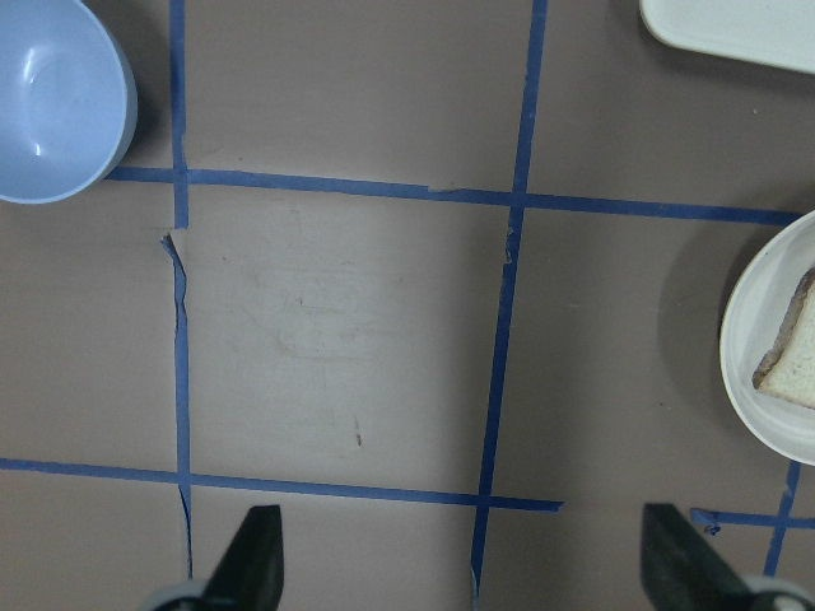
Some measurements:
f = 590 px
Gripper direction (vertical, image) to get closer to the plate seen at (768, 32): up.
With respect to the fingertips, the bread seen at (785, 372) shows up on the right side of the frame.
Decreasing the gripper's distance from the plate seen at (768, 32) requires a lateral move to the right.
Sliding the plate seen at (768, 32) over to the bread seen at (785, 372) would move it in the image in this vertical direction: down.
